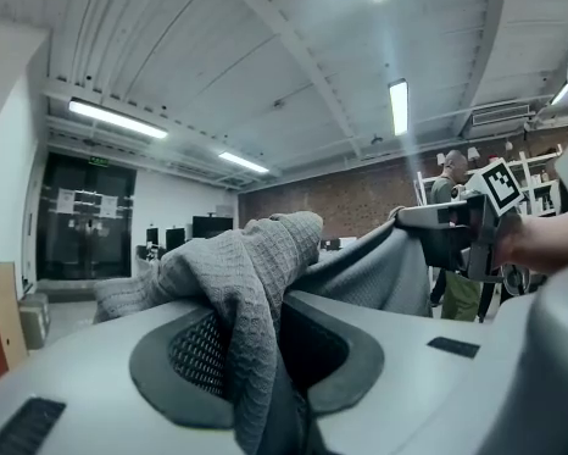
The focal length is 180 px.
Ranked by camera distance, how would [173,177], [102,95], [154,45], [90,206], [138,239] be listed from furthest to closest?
[173,177] > [138,239] > [90,206] > [102,95] > [154,45]

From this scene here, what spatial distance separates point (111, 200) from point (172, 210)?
1419 mm

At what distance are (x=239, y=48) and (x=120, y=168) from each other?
141.00 inches

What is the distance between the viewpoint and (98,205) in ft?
8.303

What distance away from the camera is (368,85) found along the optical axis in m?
1.883

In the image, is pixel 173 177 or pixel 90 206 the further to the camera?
pixel 173 177

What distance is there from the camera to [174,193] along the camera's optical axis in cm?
395.8

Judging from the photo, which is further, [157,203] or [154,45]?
[157,203]

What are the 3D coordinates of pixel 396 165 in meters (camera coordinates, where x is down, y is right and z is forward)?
(-1.215, 2.401, 3.518)

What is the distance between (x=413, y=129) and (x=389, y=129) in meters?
0.566

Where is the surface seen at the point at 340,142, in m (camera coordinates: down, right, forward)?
(-1.470, 1.042, 3.023)

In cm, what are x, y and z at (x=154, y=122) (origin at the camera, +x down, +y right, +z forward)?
(-146.0, -181.3, 192.7)

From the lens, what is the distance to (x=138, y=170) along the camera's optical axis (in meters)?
3.178

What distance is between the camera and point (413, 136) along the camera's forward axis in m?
3.230

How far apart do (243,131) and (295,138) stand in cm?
101.2

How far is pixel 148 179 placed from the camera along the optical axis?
3.384 m

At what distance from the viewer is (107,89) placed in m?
1.121

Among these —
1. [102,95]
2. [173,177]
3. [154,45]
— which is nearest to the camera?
[154,45]

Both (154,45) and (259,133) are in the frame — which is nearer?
(154,45)

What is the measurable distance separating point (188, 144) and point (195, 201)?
188.5cm

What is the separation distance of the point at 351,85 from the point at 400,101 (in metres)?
0.629

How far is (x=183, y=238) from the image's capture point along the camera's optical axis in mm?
2089

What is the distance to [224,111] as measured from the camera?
2.170 metres
